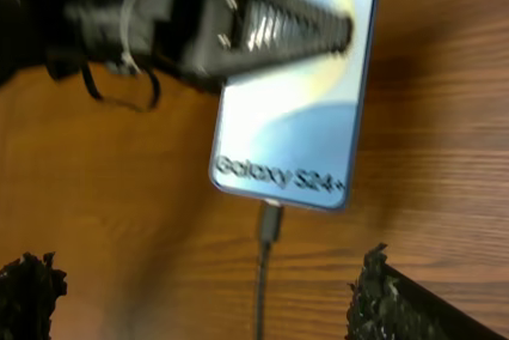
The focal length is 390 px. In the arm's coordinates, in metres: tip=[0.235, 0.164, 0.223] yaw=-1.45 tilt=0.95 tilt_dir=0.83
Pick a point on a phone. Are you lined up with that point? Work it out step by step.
Phone: pixel (289, 105)
Going straight down, the gripper lands at: (441, 248)
Gap right in the image ≈ -0.033 m
Gap up in the image ≈ 0.076 m
Image right, in the arm's axes = (cos(yaw), sin(yaw)) = (cos(-1.45), sin(-1.45)) = (0.121, -0.993)
Image up, in the arm's axes = (-sin(yaw), cos(yaw)) = (0.993, 0.121)
Move = gap right × image right + gap up × image up = -0.033 × (0.121, -0.993) + 0.076 × (0.993, 0.121) = (0.071, 0.042) m
Target = tip + move = (0.235, 0.164) + (0.071, 0.042) = (0.306, 0.206) m
Distance to move = √(0.071² + 0.042²) = 0.082 m
Lined up (within 0.02 m)? 0.082 ≥ 0.02, so no
